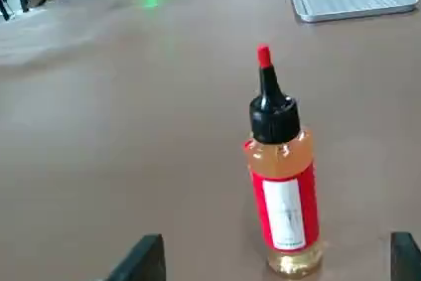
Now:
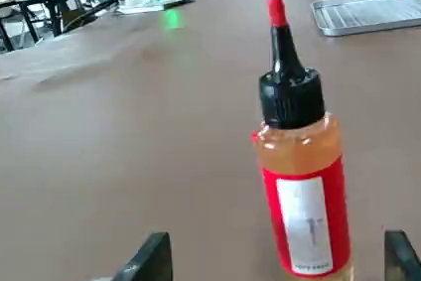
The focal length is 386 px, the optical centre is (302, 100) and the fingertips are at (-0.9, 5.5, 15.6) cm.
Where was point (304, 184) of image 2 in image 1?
[284, 184]
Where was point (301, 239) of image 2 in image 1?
[281, 224]
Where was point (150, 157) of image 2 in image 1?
[140, 145]
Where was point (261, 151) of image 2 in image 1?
[251, 159]
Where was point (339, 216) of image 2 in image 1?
[310, 206]
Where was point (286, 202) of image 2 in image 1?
[270, 197]
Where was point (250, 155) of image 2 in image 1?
[237, 150]
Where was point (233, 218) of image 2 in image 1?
[222, 202]
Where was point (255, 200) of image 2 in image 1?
[240, 185]
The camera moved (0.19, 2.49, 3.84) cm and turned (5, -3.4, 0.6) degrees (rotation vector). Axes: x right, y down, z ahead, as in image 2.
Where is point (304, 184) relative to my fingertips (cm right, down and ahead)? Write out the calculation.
Same point in image 1: (284, 184)
Lens distortion: small
With the camera's turn undone = (284, 184) rotated by (-5, 3.4, -0.6) degrees = (308, 220)
Disparity in y = 220 − 184 = 36 px
Pixels from centre = 220 − 100 = 120 px
Depth = (focal length × move down − pixels from centre × move ahead) ÷ disparity = (386 × 2.49 − 120 × 3.84) ÷ 36 = (961.14 − 460.8) ÷ 36 = 500.34 ÷ 36 = 13.9 cm
Right of the camera = (x − centre x) × depth ÷ focal length = (304 − 302) × 13.9 ÷ 386 = 0.1 cm
Down from the camera = (y − centre y) × depth ÷ focal length = (184 − 100) × 13.9 ÷ 386 = 3.0 cm
From the fingertips = (right, down, depth) − fingertips = (0.1, 3.0, 13.9) − (-0.9, 5.5, 15.6) = (1.0, -2.5, -1.7) cm
Between the fingers? no
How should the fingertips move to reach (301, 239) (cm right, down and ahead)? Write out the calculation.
Same point in image 1: (281, 224)
Lens distortion: small
With the camera's turn undone = (281, 224) rotated by (-5, 3.4, -0.6) degrees = (305, 262)
Disparity in y = 262 − 239 = 23 px
Pixels from centre = 262 − 100 = 162 px
Depth = (focal length × move down − pixels from centre × move ahead) ÷ disparity = (386 × 2.49 − 162 × 3.84) ÷ 23 = (961.14 − 622.08) ÷ 23 = 339.06 ÷ 23 = 14.7 cm
Right of the camera = (x − centre x) × depth ÷ focal length = (301 − 302) × 14.7 ÷ 386 = 0.0 cm
Down from the camera = (y − centre y) × depth ÷ focal length = (239 − 100) × 14.7 ÷ 386 = 5.3 cm
From the fingertips = (right, down, depth) − fingertips = (0.0, 5.3, 14.7) − (-0.9, 5.5, 15.6) = (0.9, -0.2, -0.9) cm
Between the fingers? yes
